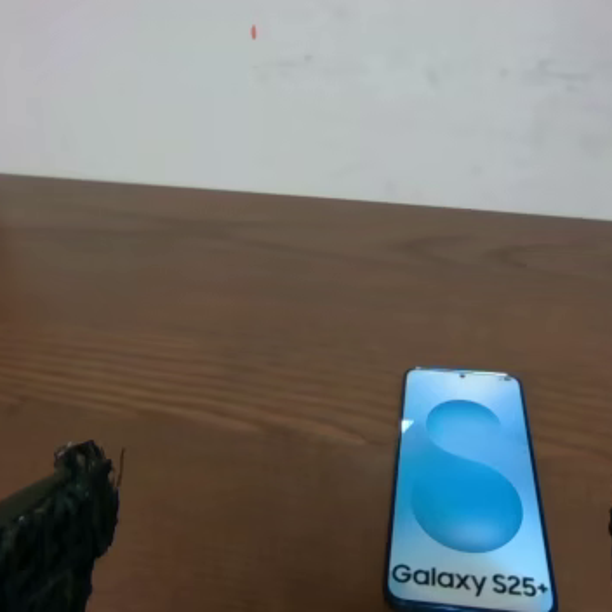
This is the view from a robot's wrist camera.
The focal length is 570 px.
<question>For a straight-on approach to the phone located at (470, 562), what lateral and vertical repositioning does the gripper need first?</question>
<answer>Right 2 inches; down 6 inches</answer>
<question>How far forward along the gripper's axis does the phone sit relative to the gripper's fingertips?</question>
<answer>Approx. 4 inches</answer>
